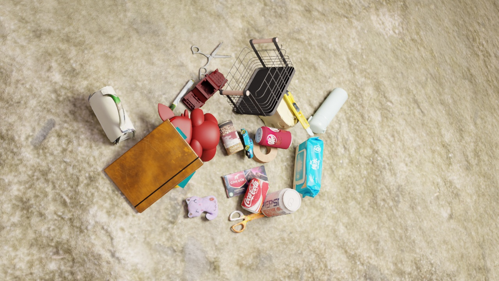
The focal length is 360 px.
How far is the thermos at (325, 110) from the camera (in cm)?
134.7
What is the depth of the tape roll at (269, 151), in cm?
122.1
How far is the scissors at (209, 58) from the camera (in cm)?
122.8
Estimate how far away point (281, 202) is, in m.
1.095
